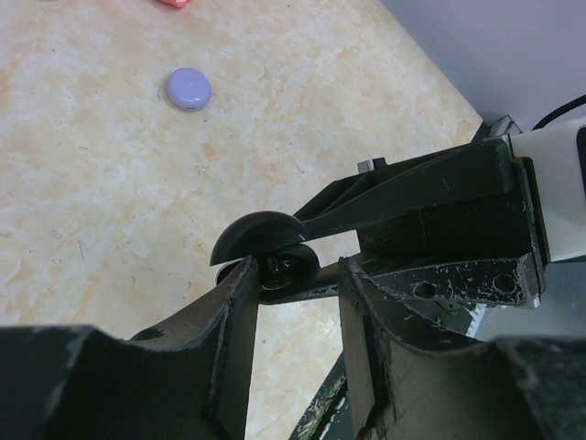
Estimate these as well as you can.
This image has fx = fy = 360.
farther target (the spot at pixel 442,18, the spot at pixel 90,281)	the spot at pixel 442,18
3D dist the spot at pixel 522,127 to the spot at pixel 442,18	0.25 meters
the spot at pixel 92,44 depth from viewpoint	0.39 meters
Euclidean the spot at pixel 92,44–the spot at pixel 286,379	0.42 meters
